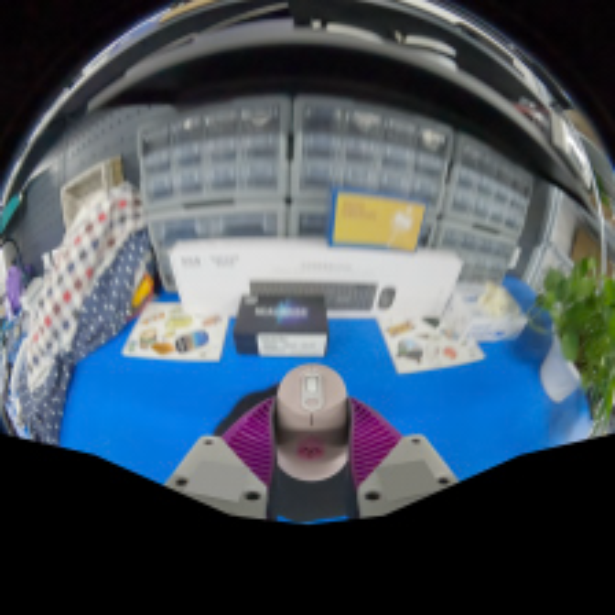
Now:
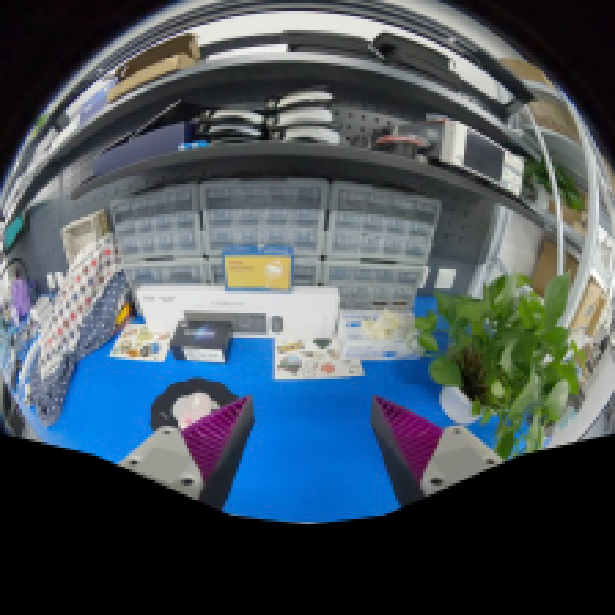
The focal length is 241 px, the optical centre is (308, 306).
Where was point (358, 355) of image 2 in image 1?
[476, 335]
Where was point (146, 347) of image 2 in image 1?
[185, 338]
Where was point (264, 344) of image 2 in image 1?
[368, 326]
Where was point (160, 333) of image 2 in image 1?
[204, 316]
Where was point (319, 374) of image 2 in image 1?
[444, 361]
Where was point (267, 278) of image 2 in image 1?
[391, 232]
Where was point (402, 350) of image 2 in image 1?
[509, 328]
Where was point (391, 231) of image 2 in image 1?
[497, 198]
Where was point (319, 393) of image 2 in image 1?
[454, 385]
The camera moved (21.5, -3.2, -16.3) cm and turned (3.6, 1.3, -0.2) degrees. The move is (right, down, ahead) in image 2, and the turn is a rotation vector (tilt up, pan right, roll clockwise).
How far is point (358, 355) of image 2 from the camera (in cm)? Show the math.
In image 1: (476, 335)
Lens distortion: too large to triangulate
Depth ≈ 57.1 cm
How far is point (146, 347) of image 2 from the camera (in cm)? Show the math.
In image 1: (185, 338)
Lens distortion: too large to triangulate
Depth ≈ 54.9 cm
